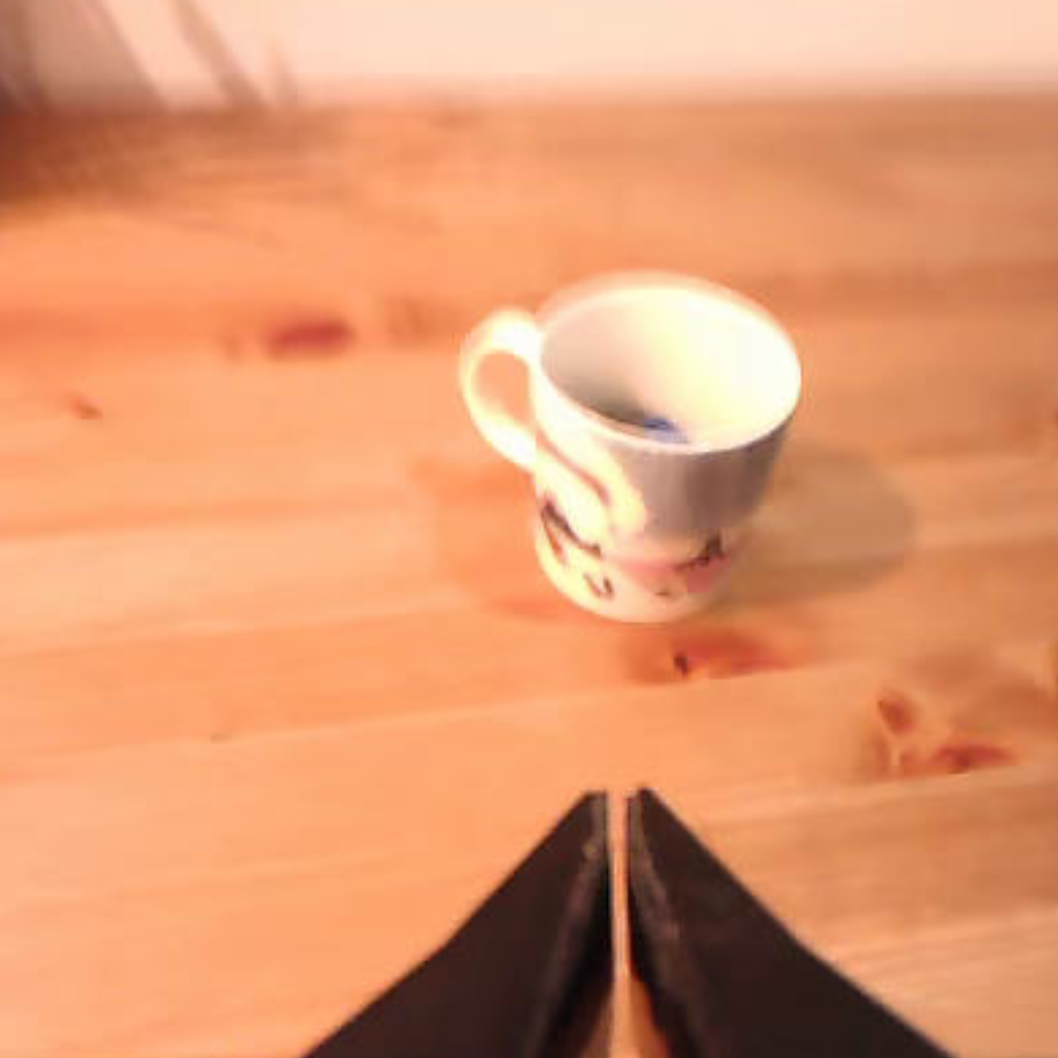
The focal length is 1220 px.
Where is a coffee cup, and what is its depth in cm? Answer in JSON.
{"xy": [642, 442], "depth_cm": 34.4}
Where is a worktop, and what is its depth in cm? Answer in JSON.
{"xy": [179, 685], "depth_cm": 37.1}
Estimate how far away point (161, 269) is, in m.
0.528
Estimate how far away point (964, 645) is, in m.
0.409
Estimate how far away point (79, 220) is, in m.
0.551
